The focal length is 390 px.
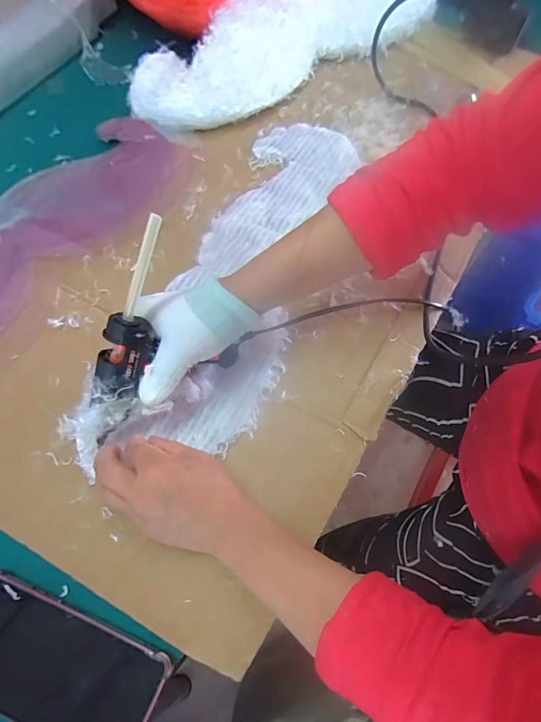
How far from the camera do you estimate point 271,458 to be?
0.332m

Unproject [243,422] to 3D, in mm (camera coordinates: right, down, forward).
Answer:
(-21, 59, 347)

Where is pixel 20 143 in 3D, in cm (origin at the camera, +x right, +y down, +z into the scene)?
(-30.2, -25.8, 58.0)

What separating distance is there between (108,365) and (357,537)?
1.484ft

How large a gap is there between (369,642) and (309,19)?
686 millimetres

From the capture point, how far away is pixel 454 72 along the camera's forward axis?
546mm

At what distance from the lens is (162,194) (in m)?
0.495

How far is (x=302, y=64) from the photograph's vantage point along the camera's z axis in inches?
21.94

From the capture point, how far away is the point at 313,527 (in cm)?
30.5

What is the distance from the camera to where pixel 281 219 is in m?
0.458

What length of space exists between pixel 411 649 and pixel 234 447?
0.676 feet

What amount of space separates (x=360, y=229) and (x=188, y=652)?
34.0 centimetres

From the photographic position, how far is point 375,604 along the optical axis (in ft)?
0.652

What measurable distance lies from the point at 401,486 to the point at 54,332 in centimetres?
85.1

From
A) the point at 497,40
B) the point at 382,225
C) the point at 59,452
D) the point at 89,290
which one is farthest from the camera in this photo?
the point at 497,40

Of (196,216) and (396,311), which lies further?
(196,216)

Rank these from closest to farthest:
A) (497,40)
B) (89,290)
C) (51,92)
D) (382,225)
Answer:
1. (382,225)
2. (89,290)
3. (497,40)
4. (51,92)

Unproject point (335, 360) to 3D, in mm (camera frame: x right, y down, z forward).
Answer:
(64, 4, 367)

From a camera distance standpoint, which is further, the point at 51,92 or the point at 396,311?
the point at 51,92

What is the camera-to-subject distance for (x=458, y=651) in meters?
0.171

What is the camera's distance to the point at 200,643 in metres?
0.269

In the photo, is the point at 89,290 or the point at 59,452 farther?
the point at 89,290

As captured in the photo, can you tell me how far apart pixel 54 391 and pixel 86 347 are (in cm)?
5.2
